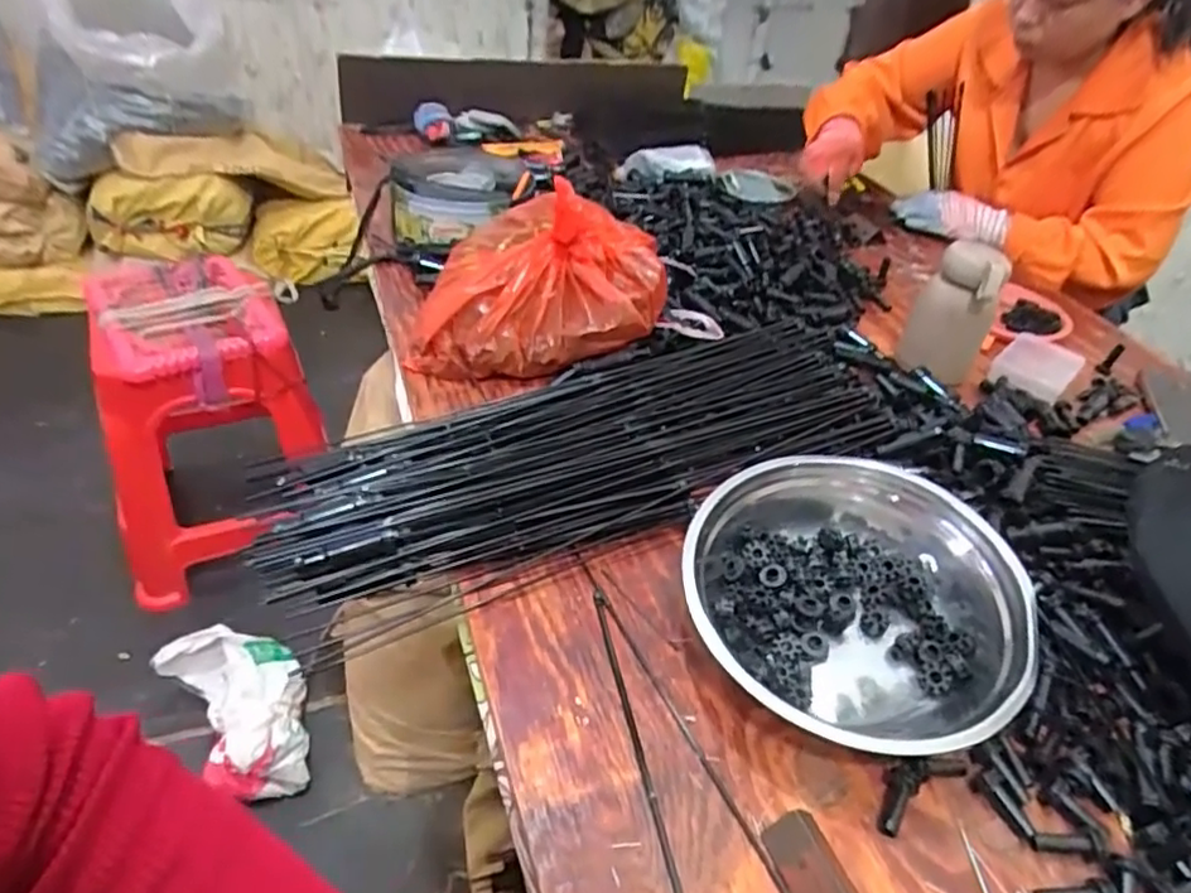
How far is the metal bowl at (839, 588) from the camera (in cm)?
49.9
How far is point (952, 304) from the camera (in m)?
0.758
